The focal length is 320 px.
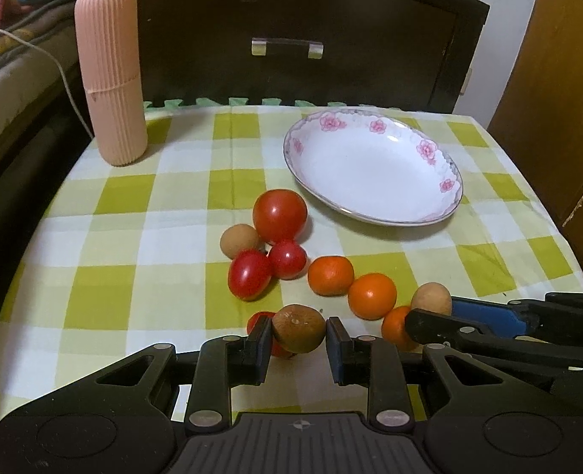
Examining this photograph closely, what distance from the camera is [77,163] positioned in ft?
0.99

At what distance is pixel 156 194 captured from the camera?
282 mm

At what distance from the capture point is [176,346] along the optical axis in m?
0.19

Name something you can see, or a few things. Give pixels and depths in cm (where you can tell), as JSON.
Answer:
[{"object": "brown round fruit", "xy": [299, 327], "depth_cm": 14.2}, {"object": "green-checked tablecloth", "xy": [153, 236], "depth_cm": 24.9}, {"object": "metal handle", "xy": [259, 48], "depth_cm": 34.7}, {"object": "wooden door", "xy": [578, 113]}, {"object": "large tomato", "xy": [279, 214], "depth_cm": 23.7}, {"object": "tall pink ribbed container", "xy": [111, 80], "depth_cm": 22.8}]

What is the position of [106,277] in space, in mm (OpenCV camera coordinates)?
(-145, 30, 218)

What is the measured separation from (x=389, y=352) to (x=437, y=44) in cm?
44.8

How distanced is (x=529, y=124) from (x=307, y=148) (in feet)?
2.63

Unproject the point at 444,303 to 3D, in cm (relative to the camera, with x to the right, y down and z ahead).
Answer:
(8.6, 3.7, 16.1)

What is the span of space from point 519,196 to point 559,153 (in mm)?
502

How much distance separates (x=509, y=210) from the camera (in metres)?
0.32

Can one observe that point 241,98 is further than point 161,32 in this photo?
Yes

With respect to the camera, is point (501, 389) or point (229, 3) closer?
point (501, 389)

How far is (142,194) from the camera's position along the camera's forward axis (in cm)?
28.0

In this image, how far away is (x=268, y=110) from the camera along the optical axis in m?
0.40

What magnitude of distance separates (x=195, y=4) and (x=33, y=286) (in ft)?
1.18

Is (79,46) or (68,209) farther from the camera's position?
(68,209)

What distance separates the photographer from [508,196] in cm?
33.7

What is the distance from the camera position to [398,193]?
0.30 meters
